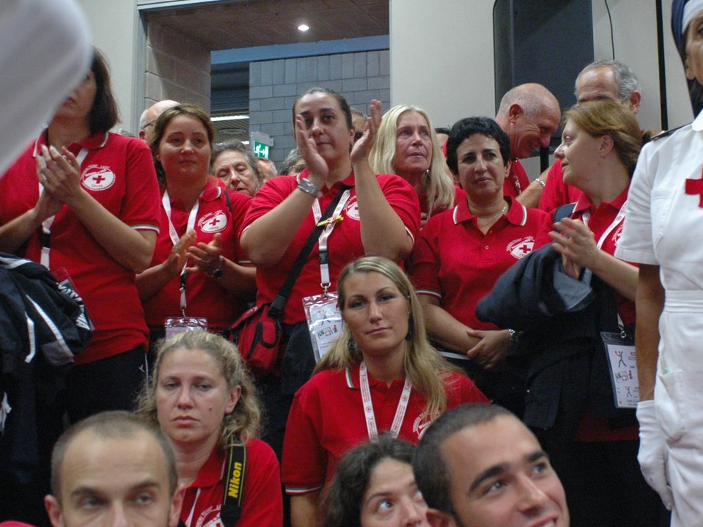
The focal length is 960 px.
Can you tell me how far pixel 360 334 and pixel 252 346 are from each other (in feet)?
1.38

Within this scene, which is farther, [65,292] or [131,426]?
[65,292]

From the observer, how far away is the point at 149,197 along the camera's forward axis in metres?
3.05

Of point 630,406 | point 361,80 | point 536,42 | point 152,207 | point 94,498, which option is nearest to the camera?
point 94,498

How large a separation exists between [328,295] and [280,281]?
7.7 inches

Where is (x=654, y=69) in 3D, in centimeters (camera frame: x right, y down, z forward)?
(182, -116, 558)

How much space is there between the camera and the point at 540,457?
168 cm

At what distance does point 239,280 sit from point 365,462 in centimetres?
112

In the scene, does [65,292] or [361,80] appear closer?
[65,292]

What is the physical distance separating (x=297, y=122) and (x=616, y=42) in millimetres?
3099

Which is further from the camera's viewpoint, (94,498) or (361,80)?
(361,80)

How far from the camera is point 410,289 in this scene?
9.38 ft

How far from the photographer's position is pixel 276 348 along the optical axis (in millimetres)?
3038

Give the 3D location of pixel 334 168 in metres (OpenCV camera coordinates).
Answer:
(-0.06, -0.32, 3.26)

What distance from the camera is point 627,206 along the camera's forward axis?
2232 millimetres

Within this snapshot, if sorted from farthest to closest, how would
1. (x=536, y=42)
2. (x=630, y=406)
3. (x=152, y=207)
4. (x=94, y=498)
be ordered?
(x=536, y=42), (x=152, y=207), (x=630, y=406), (x=94, y=498)

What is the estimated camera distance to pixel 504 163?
3.41 m

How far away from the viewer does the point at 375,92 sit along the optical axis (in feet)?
28.4

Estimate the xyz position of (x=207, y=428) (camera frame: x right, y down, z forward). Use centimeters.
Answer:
(-38, 43, 257)

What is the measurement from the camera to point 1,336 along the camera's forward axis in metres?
2.63

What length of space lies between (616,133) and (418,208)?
0.81 metres

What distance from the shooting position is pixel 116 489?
1928 millimetres

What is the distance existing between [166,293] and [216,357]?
0.70m
